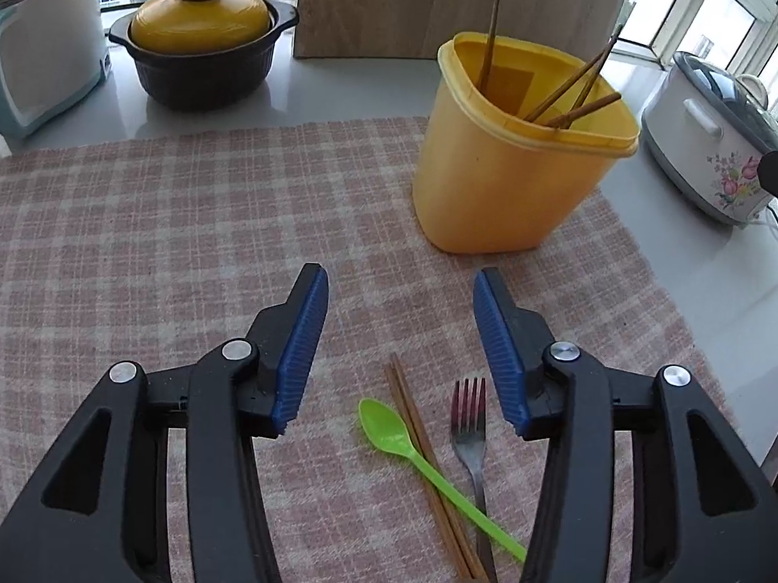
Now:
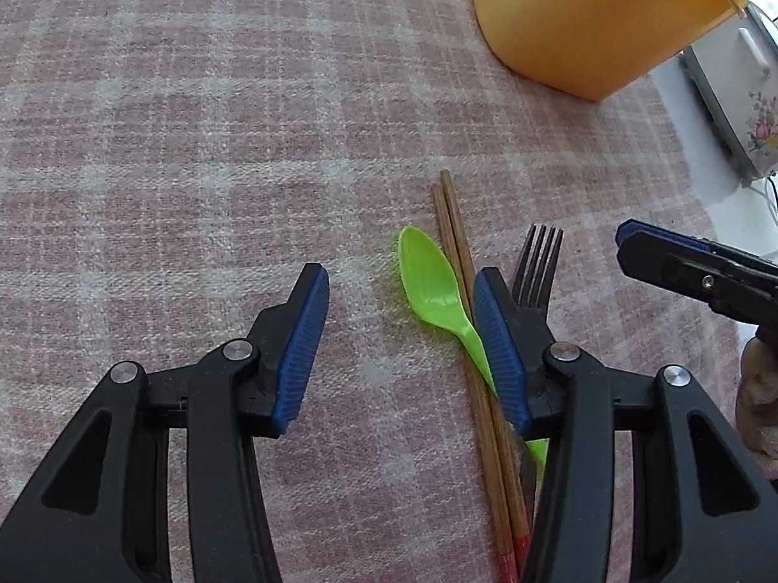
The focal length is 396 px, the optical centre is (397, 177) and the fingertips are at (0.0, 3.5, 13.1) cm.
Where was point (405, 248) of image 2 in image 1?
[364, 411]
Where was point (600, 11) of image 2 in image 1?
[494, 205]
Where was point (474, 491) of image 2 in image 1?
[439, 553]
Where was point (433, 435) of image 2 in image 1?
[402, 518]
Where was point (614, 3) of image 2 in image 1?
[502, 198]
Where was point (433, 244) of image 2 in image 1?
[386, 406]
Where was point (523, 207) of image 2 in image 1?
[460, 362]
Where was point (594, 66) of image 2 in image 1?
[520, 225]
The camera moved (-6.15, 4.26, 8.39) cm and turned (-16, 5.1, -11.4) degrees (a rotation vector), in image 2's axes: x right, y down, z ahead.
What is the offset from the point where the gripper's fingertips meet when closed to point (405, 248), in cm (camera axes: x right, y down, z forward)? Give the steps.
In image 1: (364, 411)
Lens distortion: too large to triangulate
Depth by eye: about 14.2 cm
Right of the camera = (x - centre x) * depth / focal length = (405 - 397) * 14.2 / 396 = 0.3 cm
Down from the camera = (y - centre y) * depth / focal length = (248 - 177) * 14.2 / 396 = 2.5 cm
From the fingertips = (right, down, depth) - fingertips = (0.3, 2.5, 14.2) - (0.0, 3.5, 13.1) = (0.3, -1.0, 1.1) cm
If I closed now, would that point be between the fingertips? maybe
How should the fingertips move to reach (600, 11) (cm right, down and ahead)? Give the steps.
In image 1: (494, 205)
Lens distortion: too large to triangulate
Depth by eye: about 17.2 cm
Right of the camera: about 10.5 cm
Down from the camera: about -8.6 cm
From the fingertips = (right, down, depth) - fingertips = (10.5, -8.6, 17.2) - (0.0, 3.5, 13.1) = (10.5, -12.1, 4.1) cm
If I closed now, would that point be between the fingertips? no
